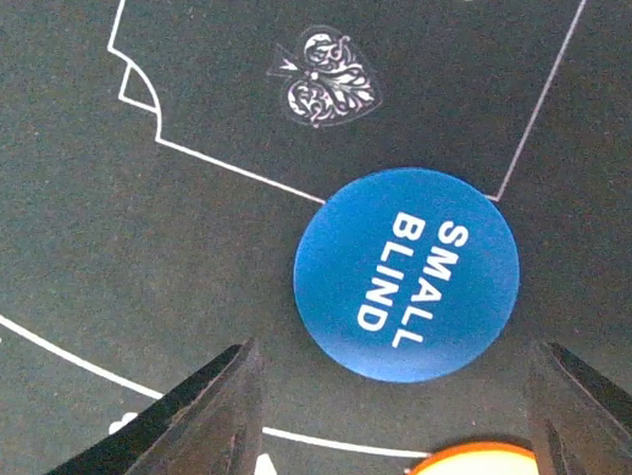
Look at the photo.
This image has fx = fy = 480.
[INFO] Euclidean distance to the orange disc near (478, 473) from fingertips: 44 mm.
